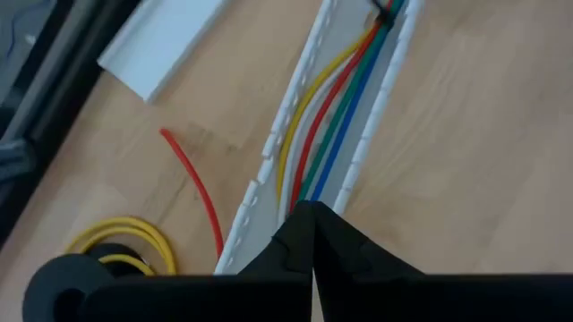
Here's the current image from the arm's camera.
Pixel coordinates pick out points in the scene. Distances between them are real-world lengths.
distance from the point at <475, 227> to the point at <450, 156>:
49 mm
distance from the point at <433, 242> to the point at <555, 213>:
78 mm
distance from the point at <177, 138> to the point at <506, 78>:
232 mm
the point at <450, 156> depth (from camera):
192 mm
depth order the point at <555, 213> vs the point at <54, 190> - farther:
the point at <54, 190>
